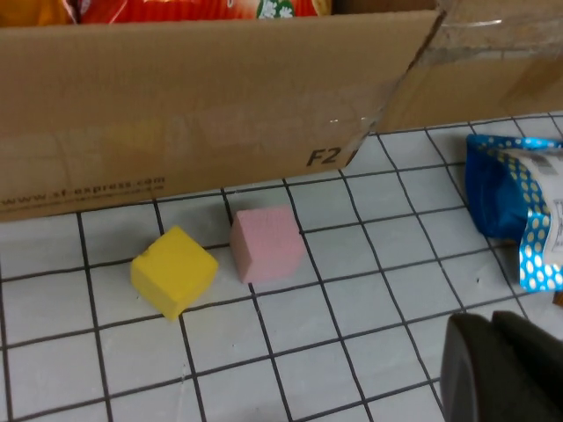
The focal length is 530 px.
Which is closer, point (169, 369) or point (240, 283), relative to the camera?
point (169, 369)

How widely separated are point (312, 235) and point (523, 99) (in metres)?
0.24

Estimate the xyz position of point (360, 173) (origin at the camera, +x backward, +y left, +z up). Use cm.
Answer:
(-41.9, -6.4, 3.5)

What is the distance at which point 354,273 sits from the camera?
37.1 cm

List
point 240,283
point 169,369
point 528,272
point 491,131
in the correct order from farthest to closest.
point 491,131
point 528,272
point 240,283
point 169,369

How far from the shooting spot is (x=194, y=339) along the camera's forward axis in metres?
0.32

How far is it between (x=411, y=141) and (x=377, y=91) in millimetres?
137

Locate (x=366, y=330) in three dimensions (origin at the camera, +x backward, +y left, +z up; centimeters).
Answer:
(-35.1, -5.8, -7.5)

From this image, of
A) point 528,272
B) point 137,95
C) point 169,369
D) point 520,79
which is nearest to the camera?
point 137,95

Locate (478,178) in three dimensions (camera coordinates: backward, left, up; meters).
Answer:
(-0.424, -0.158, 0.031)

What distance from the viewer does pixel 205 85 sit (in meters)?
0.27

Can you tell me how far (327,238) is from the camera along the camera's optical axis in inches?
14.99

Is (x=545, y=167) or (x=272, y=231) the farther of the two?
(x=545, y=167)

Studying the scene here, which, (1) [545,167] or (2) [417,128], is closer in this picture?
(1) [545,167]

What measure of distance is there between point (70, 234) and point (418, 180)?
0.867ft

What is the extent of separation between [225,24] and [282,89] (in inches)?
2.30

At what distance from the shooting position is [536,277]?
390mm

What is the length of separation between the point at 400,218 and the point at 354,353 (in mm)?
117

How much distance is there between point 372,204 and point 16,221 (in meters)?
0.25

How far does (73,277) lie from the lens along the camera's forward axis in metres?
0.32

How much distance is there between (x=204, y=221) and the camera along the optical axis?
0.36m

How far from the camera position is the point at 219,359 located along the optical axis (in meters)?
0.32

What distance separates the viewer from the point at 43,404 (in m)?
0.28
